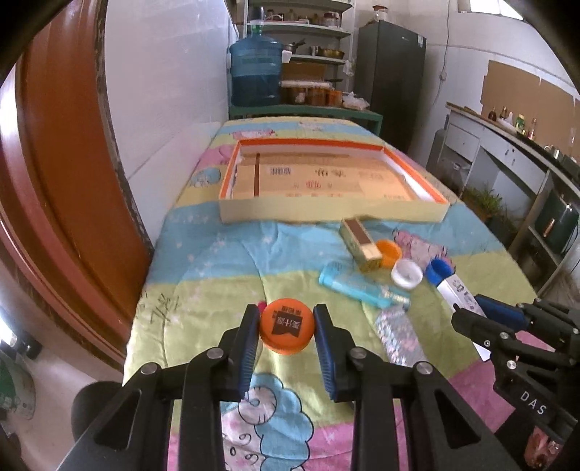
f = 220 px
d(pixel x=301, y=311, the cartoon-print blanket located at x=218, y=275) = 10 centimetres.
sensor-to-shallow orange-rimmed box located at x=330, y=181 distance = 31 centimetres.
dist the shallow orange-rimmed box located at x=330, y=181 to pixel x=355, y=117 = 95 centimetres.
range the round orange lid located at x=286, y=330 to pixel x=413, y=238 = 20 centimetres.
which farther pixel x=355, y=117 vs the cartoon-print blanket located at x=218, y=275 = Pixel x=355, y=117.
distance from pixel x=316, y=333 to pixel x=128, y=324 = 18 centimetres.
